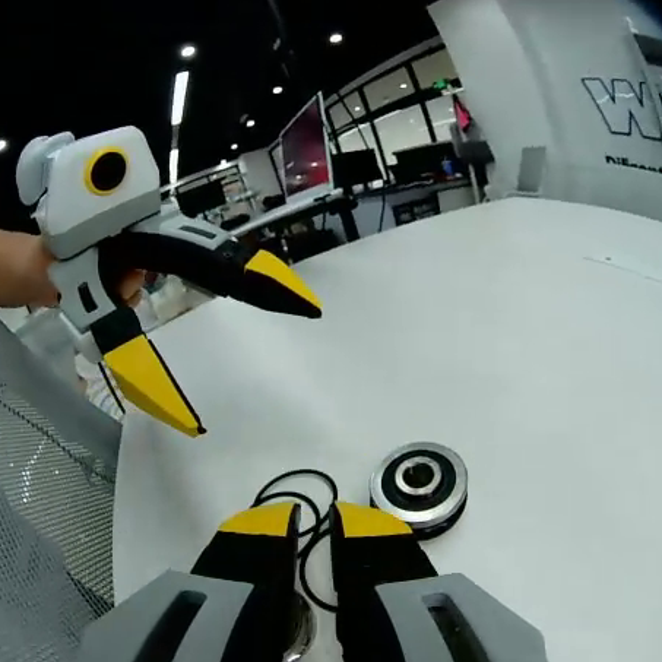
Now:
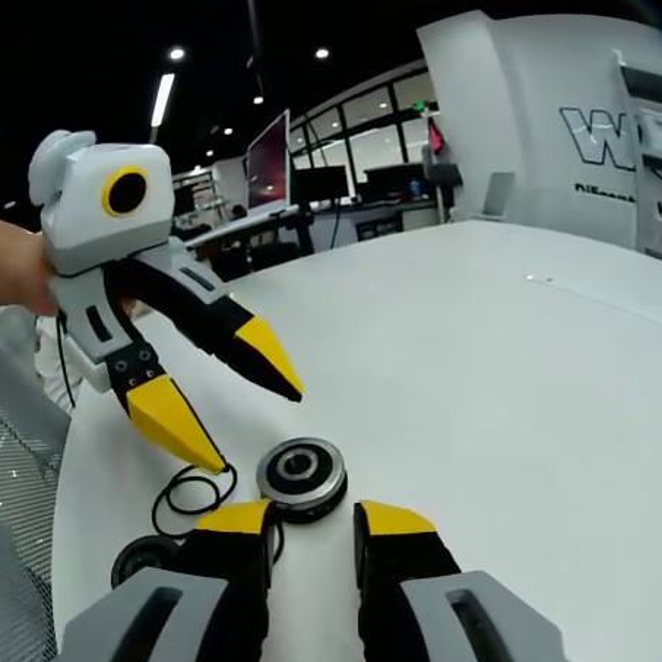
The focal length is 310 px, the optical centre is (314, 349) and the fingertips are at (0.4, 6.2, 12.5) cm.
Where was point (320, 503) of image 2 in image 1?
[446, 518]
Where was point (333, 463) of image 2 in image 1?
[455, 472]
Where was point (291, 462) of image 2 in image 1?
[410, 472]
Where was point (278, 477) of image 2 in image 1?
[397, 491]
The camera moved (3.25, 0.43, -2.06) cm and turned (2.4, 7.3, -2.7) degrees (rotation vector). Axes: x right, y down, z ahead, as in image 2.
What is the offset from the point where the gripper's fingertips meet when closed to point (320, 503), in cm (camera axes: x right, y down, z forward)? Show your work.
Same point in image 1: (446, 518)
Lens distortion: too large to triangulate
Depth by eye ≈ 12.3 cm
Right of the camera ≈ 0.3 cm
Down from the camera ≈ 6.7 cm
Offset = (right, down, depth) - fingertips = (0.3, 6.7, 12.3) - (0.4, 6.2, 12.5) = (-0.1, 0.5, -0.2) cm
Is that point where the fingertips would close? yes
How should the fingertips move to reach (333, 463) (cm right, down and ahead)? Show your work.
Same point in image 1: (455, 472)
Lens distortion: too large to triangulate
Depth by eye ≈ 13.4 cm
Right of the camera ≈ 0.9 cm
Down from the camera ≈ 5.2 cm
Offset = (right, down, depth) - fingertips = (0.9, 5.2, 13.4) - (0.4, 6.2, 12.5) = (0.5, -1.0, 0.9) cm
Is that point where the fingertips would close? maybe
